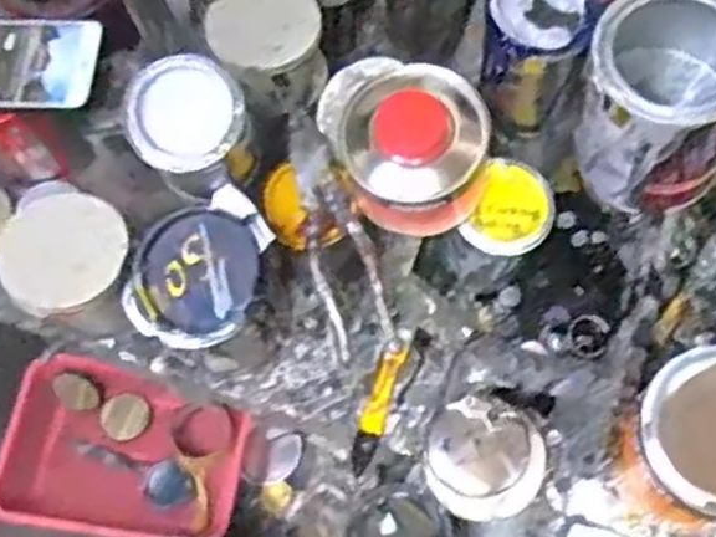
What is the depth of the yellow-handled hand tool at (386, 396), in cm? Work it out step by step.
Edges: (422, 332), (351, 468)
Real span across the line of sight ≈ 11.8 cm
Span in pixels = √((422 - 351)² + (468 - 332)²) = 153 px
Focal length ≈ 900 px
Depth = focal length × real span / span in pixels = 900 × 11.8 / 153 = 69.4 cm
